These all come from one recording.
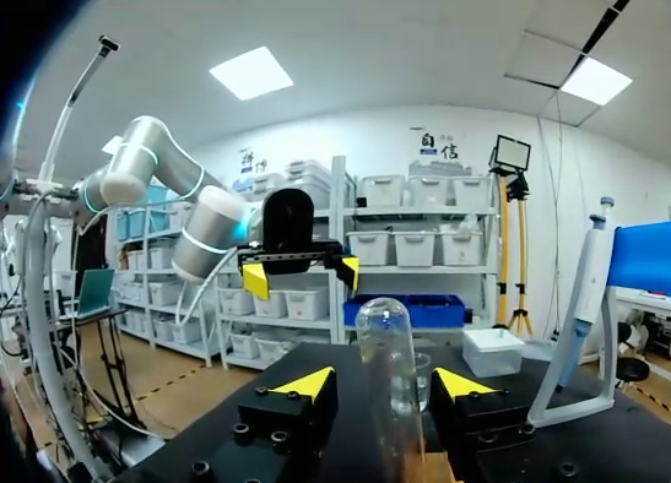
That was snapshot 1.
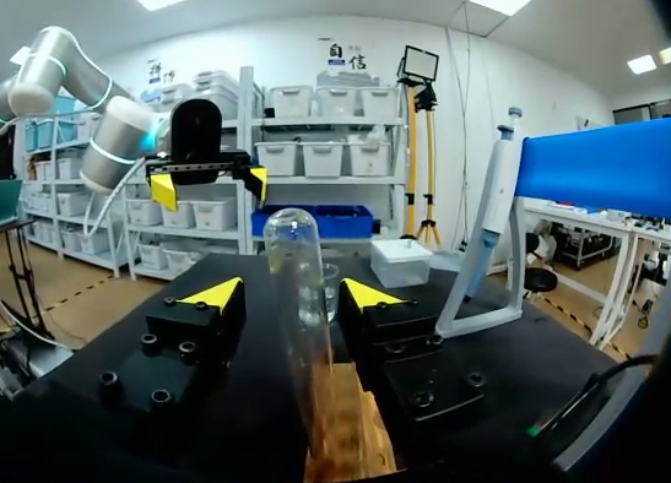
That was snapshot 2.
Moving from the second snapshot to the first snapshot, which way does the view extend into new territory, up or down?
up

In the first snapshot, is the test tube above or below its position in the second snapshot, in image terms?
below

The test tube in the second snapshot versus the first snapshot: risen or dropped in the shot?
risen

